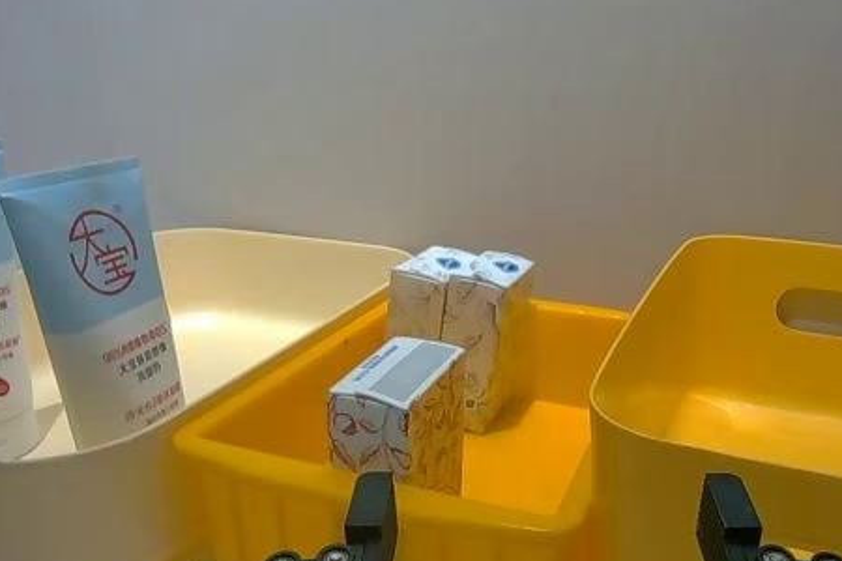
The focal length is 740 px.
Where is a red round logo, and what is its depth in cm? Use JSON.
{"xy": [103, 255], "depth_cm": 32.2}
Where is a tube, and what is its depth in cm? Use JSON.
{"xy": [79, 219], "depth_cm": 30.9}
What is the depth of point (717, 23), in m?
0.44
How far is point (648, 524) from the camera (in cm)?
23.8
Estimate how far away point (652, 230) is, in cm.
50.0
